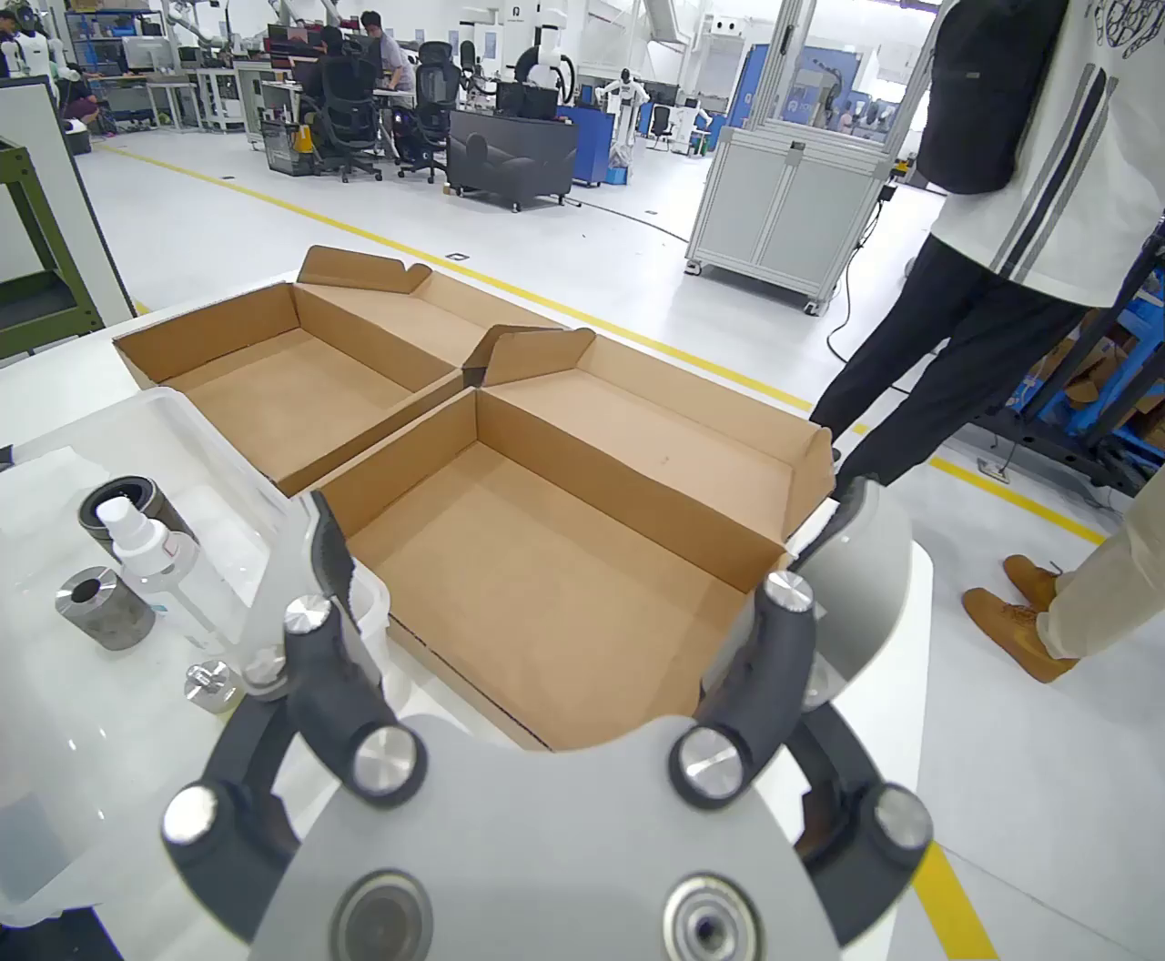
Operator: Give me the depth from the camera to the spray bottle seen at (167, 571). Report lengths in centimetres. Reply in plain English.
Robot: Looking through the camera, the spray bottle seen at (167, 571) is about 23.9cm away.
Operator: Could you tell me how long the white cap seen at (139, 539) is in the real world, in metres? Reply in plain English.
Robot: End to end, the white cap seen at (139, 539) spans about 0.045m.
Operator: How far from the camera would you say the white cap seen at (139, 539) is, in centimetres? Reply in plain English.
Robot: The white cap seen at (139, 539) has a depth from the camera of 22.5cm.
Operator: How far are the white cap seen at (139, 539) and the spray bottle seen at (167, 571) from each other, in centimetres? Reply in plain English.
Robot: The estimated distance from the spray bottle seen at (167, 571) to the white cap seen at (139, 539) is 2.6cm.
